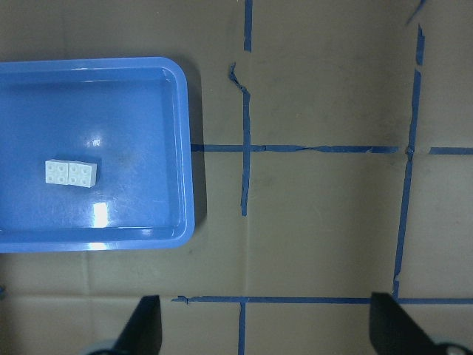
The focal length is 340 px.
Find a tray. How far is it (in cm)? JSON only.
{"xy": [114, 114], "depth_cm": 48.7}
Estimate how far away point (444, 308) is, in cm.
54.2
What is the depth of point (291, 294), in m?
0.537
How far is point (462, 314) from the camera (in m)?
0.544
